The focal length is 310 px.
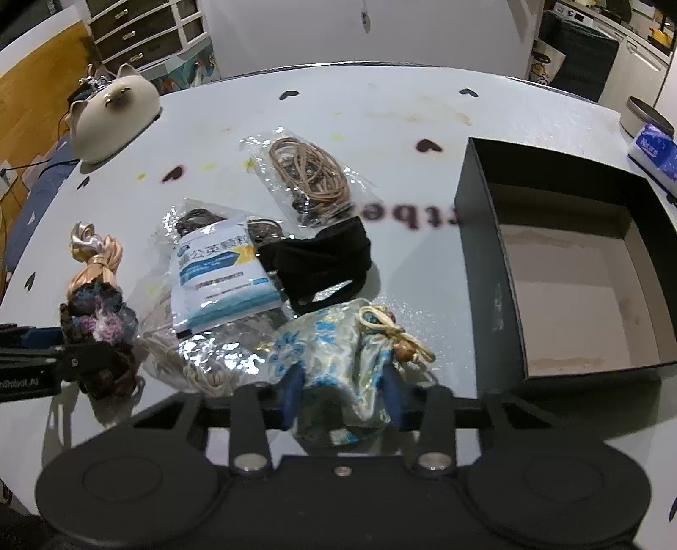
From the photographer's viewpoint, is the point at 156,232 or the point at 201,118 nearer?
the point at 156,232

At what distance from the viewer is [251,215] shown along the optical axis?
26.1 centimetres

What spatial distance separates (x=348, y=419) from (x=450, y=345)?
0.303 ft

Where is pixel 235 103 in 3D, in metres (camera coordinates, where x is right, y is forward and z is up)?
(-0.166, 0.388, 0.286)

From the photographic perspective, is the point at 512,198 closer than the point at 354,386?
No

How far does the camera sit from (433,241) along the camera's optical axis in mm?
241

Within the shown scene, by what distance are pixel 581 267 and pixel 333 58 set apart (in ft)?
3.51

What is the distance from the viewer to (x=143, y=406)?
191 mm

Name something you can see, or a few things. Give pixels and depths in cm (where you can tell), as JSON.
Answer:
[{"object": "blue-and-white floral drawstring pouch", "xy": [334, 347], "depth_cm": 14.9}, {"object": "round tin", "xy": [643, 116]}, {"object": "black cloth mask", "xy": [322, 262], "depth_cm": 19.4}, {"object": "white-and-blue packet", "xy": [220, 271], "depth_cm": 19.5}, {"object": "tissue pack", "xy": [654, 150]}, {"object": "open black box", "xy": [593, 275], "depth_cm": 21.1}]

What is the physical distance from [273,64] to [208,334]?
114.0 centimetres

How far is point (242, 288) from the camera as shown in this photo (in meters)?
0.19

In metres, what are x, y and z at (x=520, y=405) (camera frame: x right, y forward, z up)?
(0.050, 0.075, -0.031)

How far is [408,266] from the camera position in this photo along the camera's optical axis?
231 mm

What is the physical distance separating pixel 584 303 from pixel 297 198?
0.841 feet

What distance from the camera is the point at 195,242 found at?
0.22 meters

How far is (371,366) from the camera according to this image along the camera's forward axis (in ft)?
0.48

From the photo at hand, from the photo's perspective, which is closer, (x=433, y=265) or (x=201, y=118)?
(x=433, y=265)

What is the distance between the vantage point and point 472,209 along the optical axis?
20.5cm
